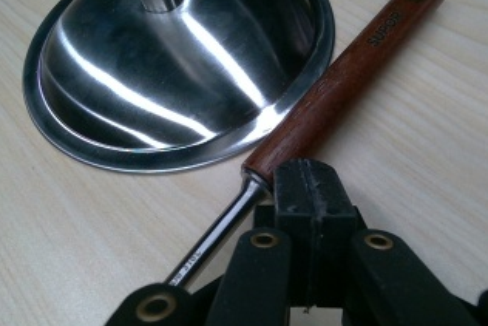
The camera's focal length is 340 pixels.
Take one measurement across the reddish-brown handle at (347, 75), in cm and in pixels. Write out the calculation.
Real size ≈ 1.5 cm
Edges: (334, 64), (362, 89)
Apparent size = √((362 - 334)² + (89 - 64)²) = 38 px
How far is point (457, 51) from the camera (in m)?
0.147
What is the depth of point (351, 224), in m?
0.072
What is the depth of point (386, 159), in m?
0.126
